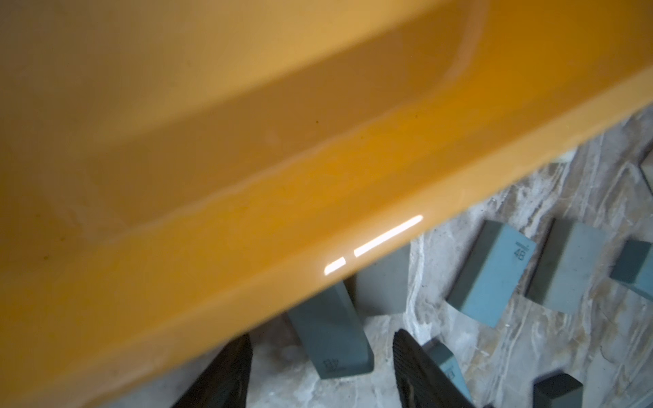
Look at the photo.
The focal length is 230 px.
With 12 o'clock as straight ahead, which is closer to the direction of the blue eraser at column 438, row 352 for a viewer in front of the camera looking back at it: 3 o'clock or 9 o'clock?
9 o'clock
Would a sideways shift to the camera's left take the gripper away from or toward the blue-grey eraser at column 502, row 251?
away from
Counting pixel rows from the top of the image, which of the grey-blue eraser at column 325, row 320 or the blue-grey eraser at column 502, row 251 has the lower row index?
the blue-grey eraser
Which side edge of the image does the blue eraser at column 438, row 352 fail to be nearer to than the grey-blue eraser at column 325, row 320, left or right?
left
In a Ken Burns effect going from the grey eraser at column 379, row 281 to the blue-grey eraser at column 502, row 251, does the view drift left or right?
right
